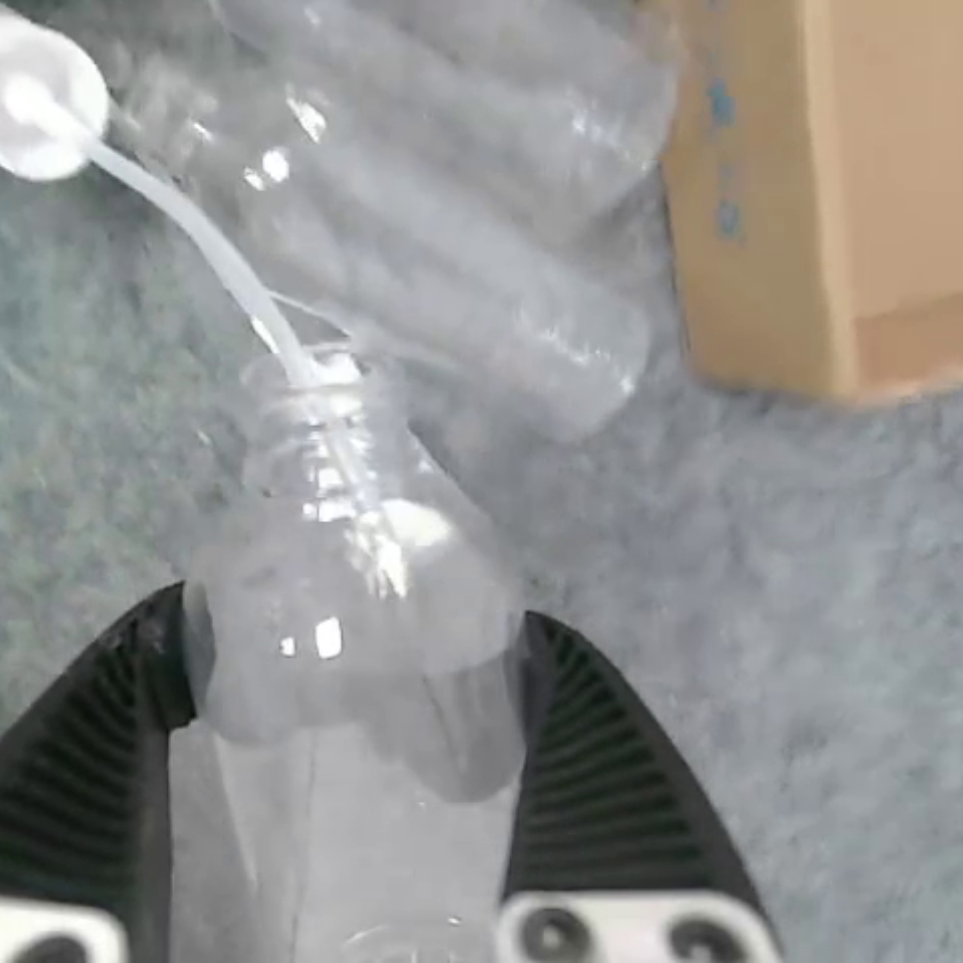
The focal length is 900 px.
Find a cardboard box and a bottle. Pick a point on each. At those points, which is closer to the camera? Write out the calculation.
Cardboard box: at (829, 159), depth ≈ 18.1 cm
Bottle: at (354, 640), depth ≈ 11.9 cm
Compare the depths: 11.9 < 18.1
Answer: bottle
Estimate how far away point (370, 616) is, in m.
0.12
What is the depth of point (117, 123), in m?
0.20
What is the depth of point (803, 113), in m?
0.18
